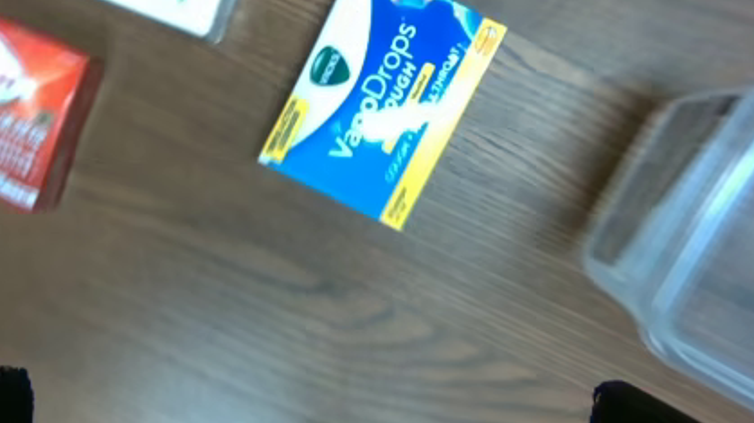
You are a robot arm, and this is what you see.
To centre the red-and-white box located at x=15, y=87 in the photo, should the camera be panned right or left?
left
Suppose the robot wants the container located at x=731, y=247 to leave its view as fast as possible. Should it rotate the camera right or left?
left
